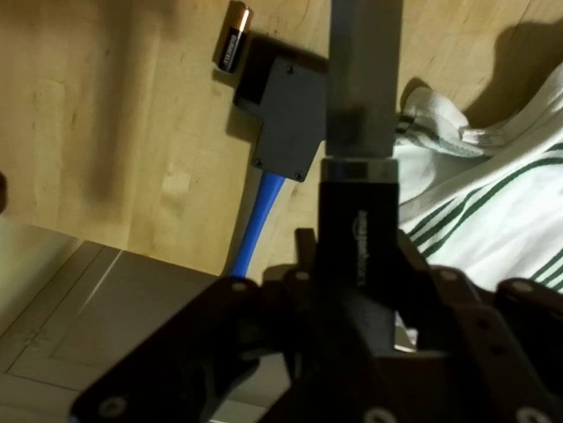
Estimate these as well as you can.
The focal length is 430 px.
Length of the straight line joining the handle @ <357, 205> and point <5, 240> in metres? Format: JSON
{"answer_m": 0.660}
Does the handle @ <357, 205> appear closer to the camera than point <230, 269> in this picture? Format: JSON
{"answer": true}
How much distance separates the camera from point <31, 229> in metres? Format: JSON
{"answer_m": 0.709}
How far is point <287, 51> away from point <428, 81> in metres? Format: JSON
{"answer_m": 0.116}
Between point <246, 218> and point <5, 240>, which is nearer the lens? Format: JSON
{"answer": "point <246, 218>"}
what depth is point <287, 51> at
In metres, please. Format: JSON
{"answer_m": 0.324}
